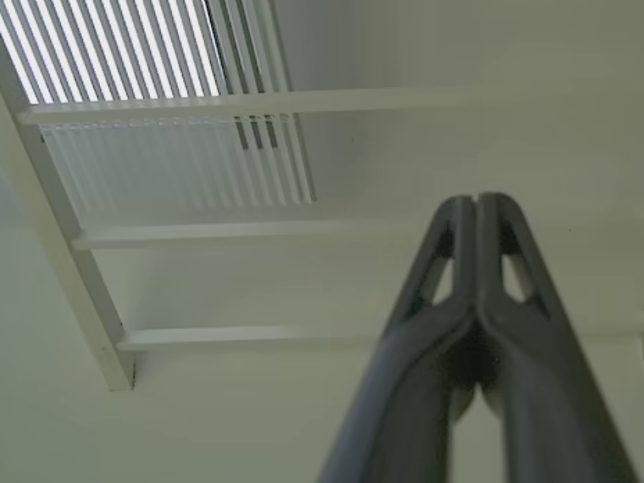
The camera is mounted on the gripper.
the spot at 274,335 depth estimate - 1.10 metres
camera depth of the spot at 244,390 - 1.14 metres
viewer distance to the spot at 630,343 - 0.99 metres
